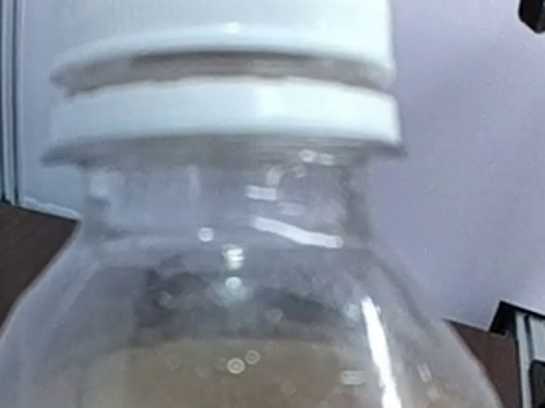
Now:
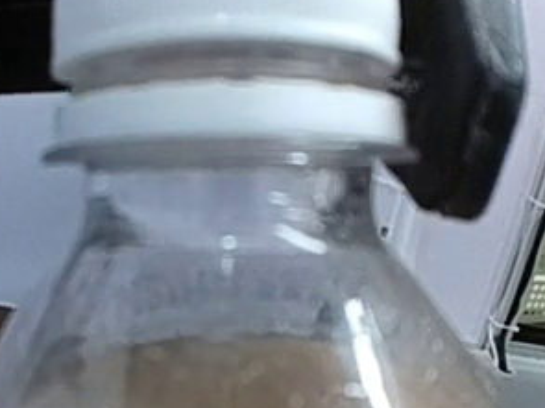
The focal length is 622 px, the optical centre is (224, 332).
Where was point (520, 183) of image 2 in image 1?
out of view
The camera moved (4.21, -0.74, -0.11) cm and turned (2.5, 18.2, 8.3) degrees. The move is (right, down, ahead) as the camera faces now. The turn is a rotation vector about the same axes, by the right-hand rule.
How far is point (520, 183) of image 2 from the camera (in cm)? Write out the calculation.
Match in image 1: out of view, so can't triangulate
Depth by eye: about 68.8 cm
